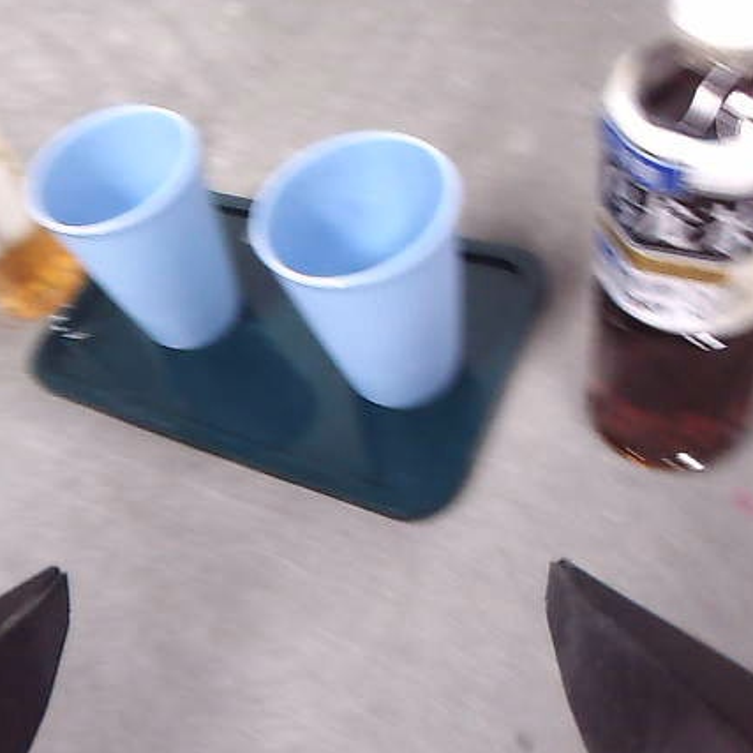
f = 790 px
claw alignment to the dark tea bottle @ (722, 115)	right: 105 mm and up: 66 mm
the blue cup @ (113, 182) relative offset (hand frame)	left: 100 mm, up: 28 mm and forward: 322 mm
gap fingertips the black tray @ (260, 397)	293 mm
fingertip plane to the dark tea bottle	112 mm
